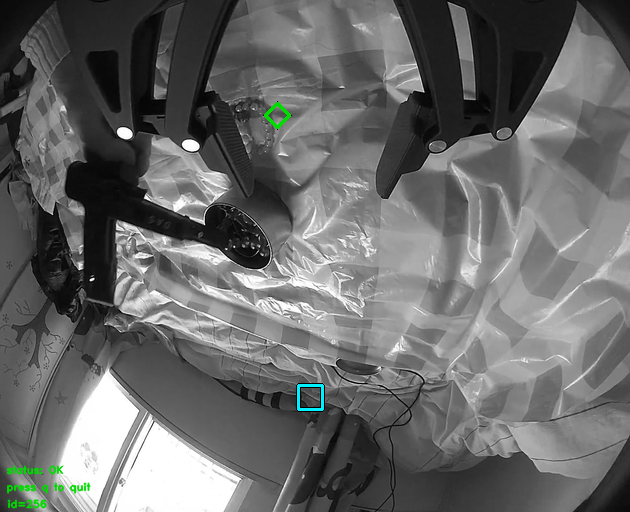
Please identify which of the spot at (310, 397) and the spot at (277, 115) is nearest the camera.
the spot at (277, 115)
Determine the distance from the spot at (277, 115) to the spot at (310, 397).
79.8 cm
